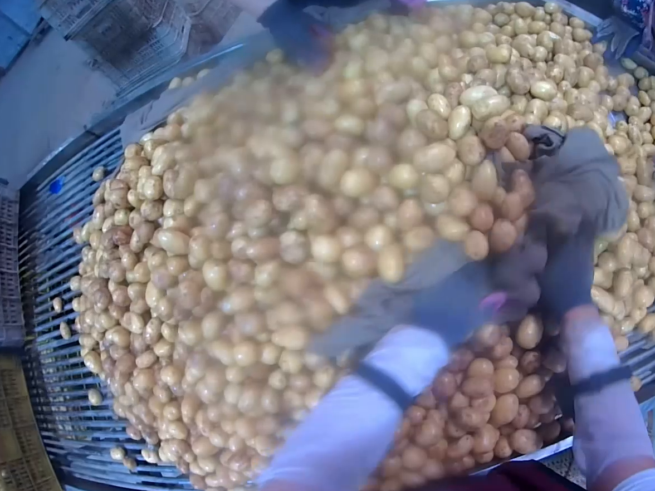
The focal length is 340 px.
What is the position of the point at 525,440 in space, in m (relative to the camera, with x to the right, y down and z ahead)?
(0.285, 0.305, 0.396)

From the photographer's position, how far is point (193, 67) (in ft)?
2.240

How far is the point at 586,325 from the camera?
0.336 metres

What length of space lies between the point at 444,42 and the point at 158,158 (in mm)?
558

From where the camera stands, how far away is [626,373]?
27.2 centimetres

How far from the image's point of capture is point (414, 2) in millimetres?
537

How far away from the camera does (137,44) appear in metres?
1.279

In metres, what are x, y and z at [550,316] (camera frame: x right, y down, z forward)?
(0.322, 0.106, 0.416)

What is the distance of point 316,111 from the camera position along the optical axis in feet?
1.633

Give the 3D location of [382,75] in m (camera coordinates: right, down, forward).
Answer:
(0.077, -0.285, 0.518)

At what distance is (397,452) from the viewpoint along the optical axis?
45.7 cm

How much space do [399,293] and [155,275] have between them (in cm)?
39.5

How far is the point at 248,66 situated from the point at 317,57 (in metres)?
0.171

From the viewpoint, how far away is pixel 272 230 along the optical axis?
0.482 meters

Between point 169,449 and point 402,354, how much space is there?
1.765 feet

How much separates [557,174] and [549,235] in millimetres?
90

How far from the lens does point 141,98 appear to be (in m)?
0.719

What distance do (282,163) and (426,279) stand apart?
246 mm
